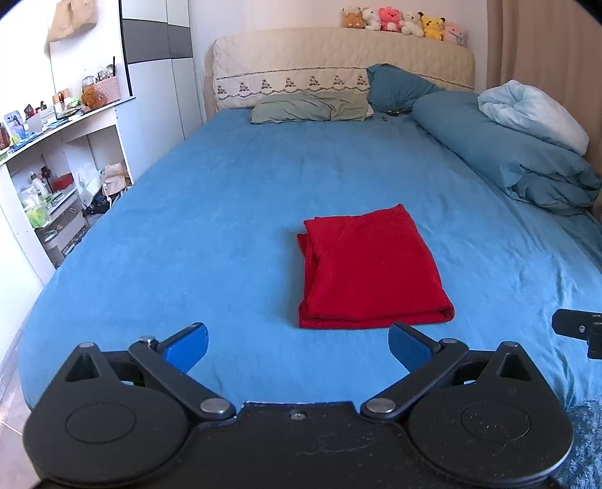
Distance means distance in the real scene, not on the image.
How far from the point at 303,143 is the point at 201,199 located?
49.7 cm

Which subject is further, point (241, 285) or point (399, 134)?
point (399, 134)

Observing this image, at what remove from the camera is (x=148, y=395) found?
5.9cm

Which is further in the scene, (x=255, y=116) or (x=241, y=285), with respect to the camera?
(x=255, y=116)

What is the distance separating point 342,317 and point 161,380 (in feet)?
1.036

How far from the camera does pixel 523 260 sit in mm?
440

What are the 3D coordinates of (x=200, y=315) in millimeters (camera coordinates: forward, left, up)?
(391, 142, -82)

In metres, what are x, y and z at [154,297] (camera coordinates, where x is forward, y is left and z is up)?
(0.419, 0.236, -0.061)

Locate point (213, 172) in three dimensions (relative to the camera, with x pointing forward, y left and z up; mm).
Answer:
(812, 257, 275)

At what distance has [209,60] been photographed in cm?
148.8

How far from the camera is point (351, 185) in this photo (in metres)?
0.695

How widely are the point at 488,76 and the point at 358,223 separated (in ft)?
4.997

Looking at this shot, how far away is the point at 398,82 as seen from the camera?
134.0 centimetres

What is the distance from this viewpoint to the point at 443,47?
1.249 m

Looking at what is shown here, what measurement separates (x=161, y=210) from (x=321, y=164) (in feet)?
1.582

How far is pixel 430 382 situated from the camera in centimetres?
6.8

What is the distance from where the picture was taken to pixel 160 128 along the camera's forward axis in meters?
1.225

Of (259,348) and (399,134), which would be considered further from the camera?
(399,134)

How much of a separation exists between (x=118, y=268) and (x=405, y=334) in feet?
1.771

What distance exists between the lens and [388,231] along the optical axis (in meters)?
0.489

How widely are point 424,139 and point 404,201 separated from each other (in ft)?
2.020

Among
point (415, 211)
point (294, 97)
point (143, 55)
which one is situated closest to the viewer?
point (415, 211)

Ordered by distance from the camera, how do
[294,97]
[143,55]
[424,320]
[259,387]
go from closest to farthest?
[259,387], [424,320], [143,55], [294,97]
